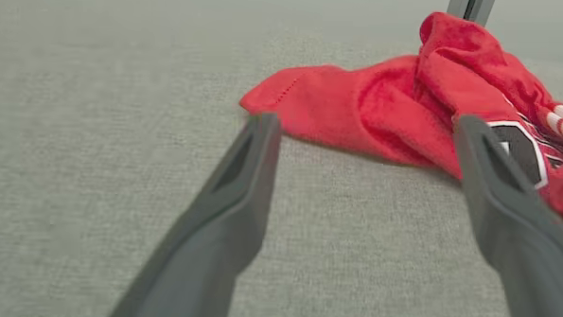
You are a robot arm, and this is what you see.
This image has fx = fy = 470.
Camera distance of point (290,314)?
Approximately 0.191 m.

How far is point (290,314) away from point (486,43)?
Approximately 0.192 m.

Camera-to-point (63,153) range?
Approximately 0.252 m.

